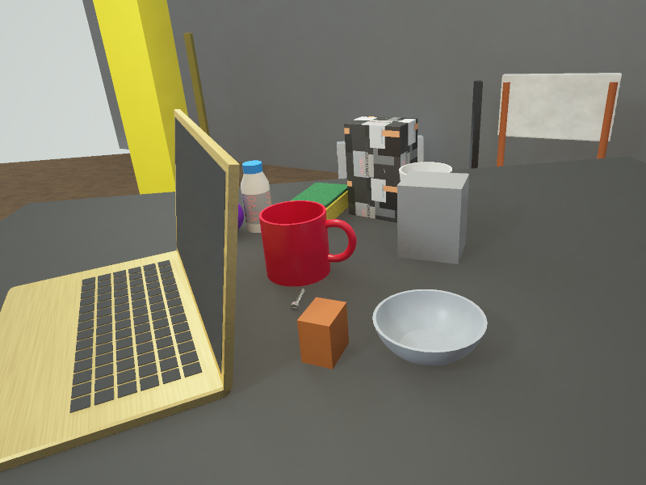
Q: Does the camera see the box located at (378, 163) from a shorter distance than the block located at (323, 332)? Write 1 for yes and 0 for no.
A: 0
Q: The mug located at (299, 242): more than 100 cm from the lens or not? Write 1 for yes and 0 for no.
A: 0
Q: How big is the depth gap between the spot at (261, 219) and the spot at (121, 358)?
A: 11.8 cm
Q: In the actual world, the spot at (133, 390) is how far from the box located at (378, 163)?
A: 47.1 cm
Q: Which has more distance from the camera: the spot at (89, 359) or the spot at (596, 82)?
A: The spot at (596, 82)
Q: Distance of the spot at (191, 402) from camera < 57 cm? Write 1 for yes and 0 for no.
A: 1
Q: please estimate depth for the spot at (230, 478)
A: 34.7 cm
